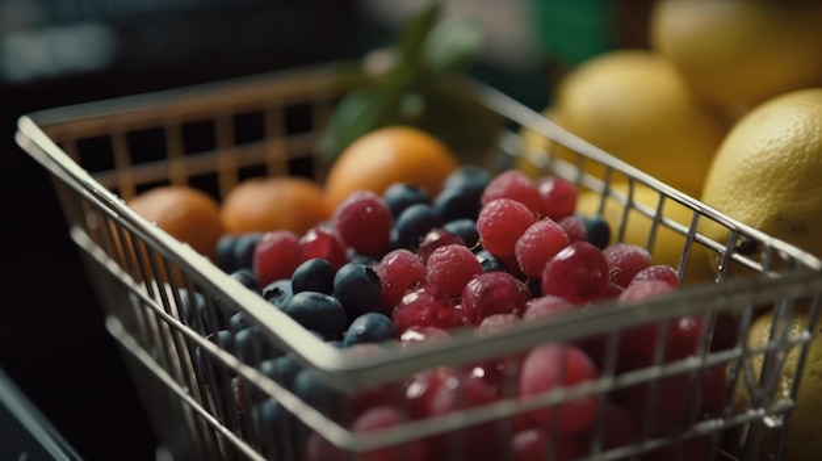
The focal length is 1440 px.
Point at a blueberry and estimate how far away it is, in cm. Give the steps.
Location: (318, 313)
Opposite edges: (289, 301), (344, 326)
Size in the image = sqrt((344 - 289)^2 + (326 - 301)^2) = 60 px
Physical size: about 1.6 cm
Depth = focal length * physical size / size in the image = 1440 * 1.6 / 60 = 38.4 cm
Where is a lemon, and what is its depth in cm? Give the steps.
Location: (641, 116)
Opposite edges: (570, 72), (712, 156)
Size in the image = sqrt((712 - 570)^2 + (156 - 72)^2) = 165 px
Physical size: about 5.6 cm
Depth = focal length * physical size / size in the image = 1440 * 5.6 / 165 = 48.9 cm
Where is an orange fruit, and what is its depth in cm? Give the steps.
Location: (390, 163)
Opposite edges: (326, 177), (452, 151)
Size in the image = sqrt((452 - 326)^2 + (177 - 151)^2) = 129 px
Physical size: about 4.4 cm
Depth = focal length * physical size / size in the image = 1440 * 4.4 / 129 = 49.1 cm
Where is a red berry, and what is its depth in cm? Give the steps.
Location: (556, 377)
Opposite edges: (544, 344), (577, 432)
Size in the image = sqrt((577 - 544)^2 + (432 - 344)^2) = 94 px
Physical size: about 2.3 cm
Depth = focal length * physical size / size in the image = 1440 * 2.3 / 94 = 35.2 cm
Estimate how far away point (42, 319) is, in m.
0.528
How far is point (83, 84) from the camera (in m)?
0.618
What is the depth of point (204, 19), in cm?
65.8
